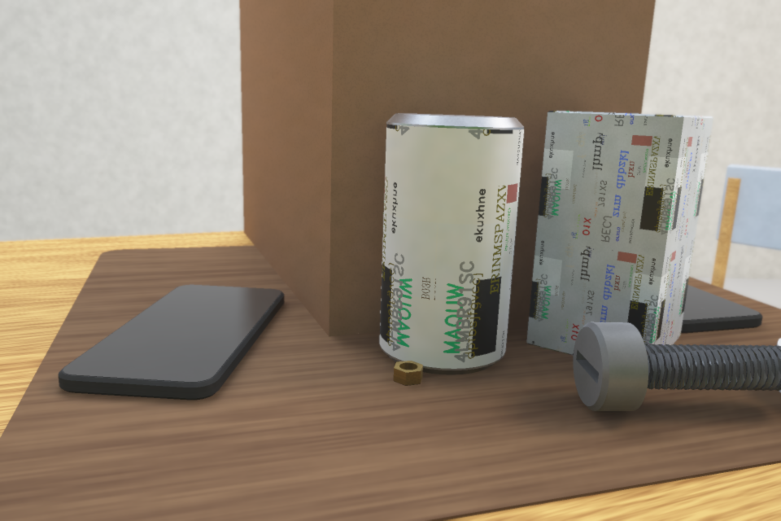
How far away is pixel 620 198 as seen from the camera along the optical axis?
1.014ft

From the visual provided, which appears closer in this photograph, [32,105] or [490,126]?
[490,126]

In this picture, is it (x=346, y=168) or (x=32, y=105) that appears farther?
(x=32, y=105)

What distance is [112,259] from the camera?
50.3 cm

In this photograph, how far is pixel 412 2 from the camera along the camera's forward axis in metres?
0.33

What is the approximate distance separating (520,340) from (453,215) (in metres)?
0.11

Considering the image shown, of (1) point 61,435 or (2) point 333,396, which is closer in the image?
(1) point 61,435

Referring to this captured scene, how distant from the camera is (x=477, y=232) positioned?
0.29 meters

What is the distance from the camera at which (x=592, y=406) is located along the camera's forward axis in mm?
269

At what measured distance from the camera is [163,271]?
1.551 feet

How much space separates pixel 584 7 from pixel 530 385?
0.715ft

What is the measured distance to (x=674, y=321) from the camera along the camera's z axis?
13.83 inches

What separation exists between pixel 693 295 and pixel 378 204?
23.3cm

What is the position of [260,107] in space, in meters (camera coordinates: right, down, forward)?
(-0.103, -0.121, 0.505)

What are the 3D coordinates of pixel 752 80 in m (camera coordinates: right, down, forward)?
(2.072, -1.030, 3.634)

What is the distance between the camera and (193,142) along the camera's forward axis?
3580 mm

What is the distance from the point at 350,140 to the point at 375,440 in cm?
15.8
